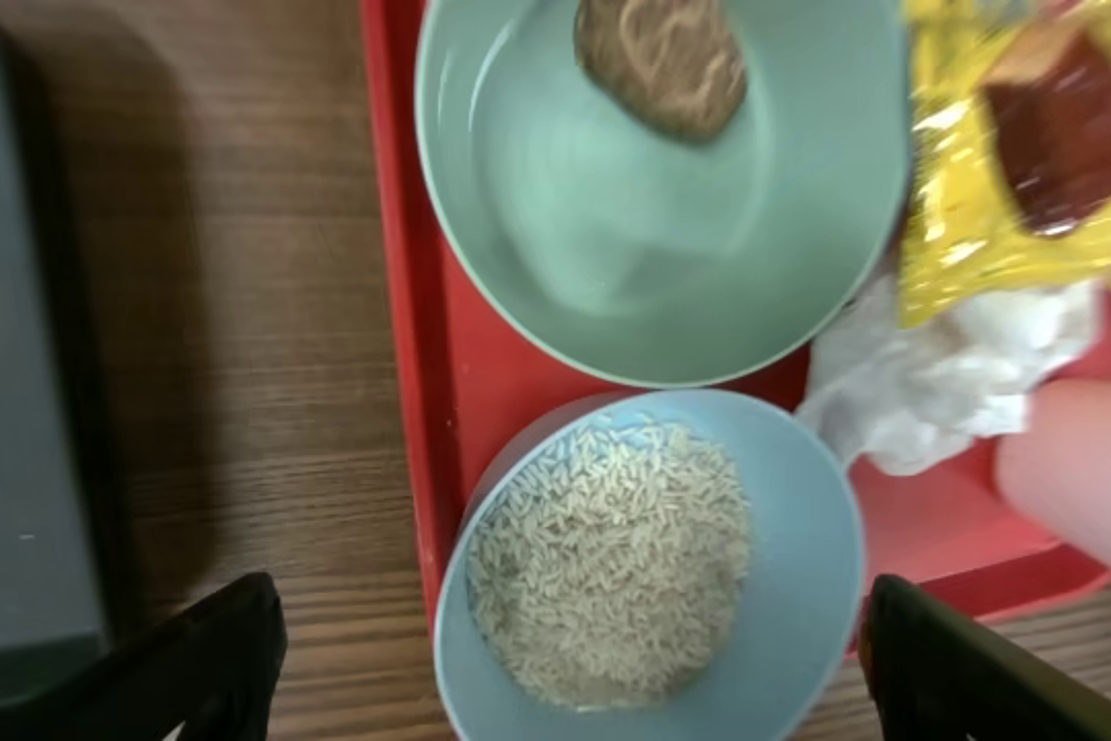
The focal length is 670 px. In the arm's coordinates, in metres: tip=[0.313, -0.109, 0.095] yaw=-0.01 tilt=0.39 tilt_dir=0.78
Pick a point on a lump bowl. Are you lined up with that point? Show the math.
Lump bowl: pixel (620, 227)
Spot straight below the gripper: (474, 425)
Error right in the image ≈ 0.042 m
Error up in the image ≈ 0.056 m
Image right, in the arm's axes = (cos(yaw), sin(yaw)) = (cos(-0.01), sin(-0.01)) = (1.000, -0.010)
Image up, in the arm's axes = (-sin(yaw), cos(yaw)) = (0.010, 1.000)
Move = error right * image right + error up * image up = 0.042 * (1.000, -0.010) + 0.056 * (0.010, 1.000) = (0.043, 0.056) m
New position = tip + move = (0.313, -0.109) + (0.043, 0.056) = (0.356, -0.053) m
Distance to move = sqrt(0.043^2 + 0.056^2) = 0.071 m
Lined up (within 0.02 m)? 0.071 >= 0.02, so no
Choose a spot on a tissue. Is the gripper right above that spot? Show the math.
Tissue: pixel (926, 381)
Spot straight below the gripper: (474, 425)
Error right in the image ≈ 0.116 m
Error up in the image ≈ 0.016 m
Image right, in the arm's axes = (cos(yaw), sin(yaw)) = (cos(-0.01), sin(-0.01)) = (1.000, -0.010)
Image up, in the arm's axes = (-sin(yaw), cos(yaw)) = (0.010, 1.000)
Move = error right * image right + error up * image up = 0.116 * (1.000, -0.010) + 0.016 * (0.010, 1.000) = (0.116, 0.015) m
New position = tip + move = (0.313, -0.109) + (0.116, 0.015) = (0.429, -0.094) m
Distance to move = sqrt(0.116^2 + 0.015^2) = 0.117 m
Lined up (within 0.02 m)? 0.117 >= 0.02, so no
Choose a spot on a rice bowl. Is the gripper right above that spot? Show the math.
Rice bowl: pixel (805, 556)
Spot straight below the gripper: (474, 425)
Error right in the image ≈ 0.092 m
Error up in the image ≈ -0.038 m
Image right, in the arm's axes = (cos(yaw), sin(yaw)) = (cos(-0.01), sin(-0.01)) = (1.000, -0.010)
Image up, in the arm's axes = (-sin(yaw), cos(yaw)) = (0.010, 1.000)
Move = error right * image right + error up * image up = 0.092 * (1.000, -0.010) + (-0.038) * (0.010, 1.000) = (0.092, -0.039) m
New position = tip + move = (0.313, -0.109) + (0.092, -0.039) = (0.405, -0.148) m
Distance to move = sqrt(0.092^2 + (-0.039)^2) = 0.100 m
Lined up (within 0.02 m)? 0.100 >= 0.02, so no
